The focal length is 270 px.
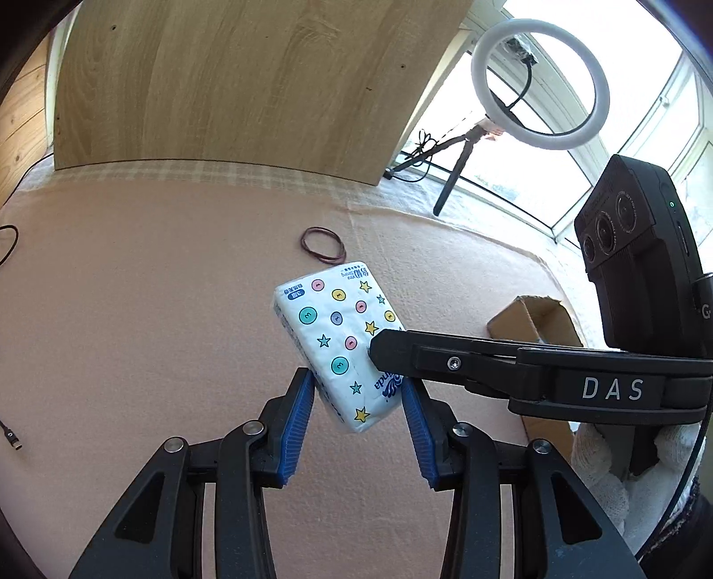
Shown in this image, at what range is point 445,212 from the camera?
0.494 meters

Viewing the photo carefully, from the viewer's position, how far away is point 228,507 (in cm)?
4.4

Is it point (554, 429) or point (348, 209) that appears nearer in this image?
point (554, 429)

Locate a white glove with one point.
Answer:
[601, 471]

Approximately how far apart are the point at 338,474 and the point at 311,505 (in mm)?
31

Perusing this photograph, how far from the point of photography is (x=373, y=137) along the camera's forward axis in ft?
1.179

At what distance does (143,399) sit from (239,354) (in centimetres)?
8.3

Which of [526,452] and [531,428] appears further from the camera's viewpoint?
[531,428]

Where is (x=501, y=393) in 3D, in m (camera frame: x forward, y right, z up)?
(0.070, 0.043, -0.027)

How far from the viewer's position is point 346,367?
111mm

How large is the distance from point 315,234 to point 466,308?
210 mm

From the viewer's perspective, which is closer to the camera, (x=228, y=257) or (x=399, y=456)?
(x=399, y=456)

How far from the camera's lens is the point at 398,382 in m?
0.117

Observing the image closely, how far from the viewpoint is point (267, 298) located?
226 mm

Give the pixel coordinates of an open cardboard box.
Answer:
(534, 318)

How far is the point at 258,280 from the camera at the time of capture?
0.232m

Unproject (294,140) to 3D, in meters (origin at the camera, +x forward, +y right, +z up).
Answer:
(0.326, -0.088, 0.228)

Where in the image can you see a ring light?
[538,84]

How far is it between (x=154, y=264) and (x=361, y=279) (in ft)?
0.631

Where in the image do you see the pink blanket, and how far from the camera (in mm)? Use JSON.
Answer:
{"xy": [155, 312], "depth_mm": 172}

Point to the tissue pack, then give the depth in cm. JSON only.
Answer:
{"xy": [342, 352], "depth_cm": 11.3}

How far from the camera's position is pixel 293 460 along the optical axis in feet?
0.245
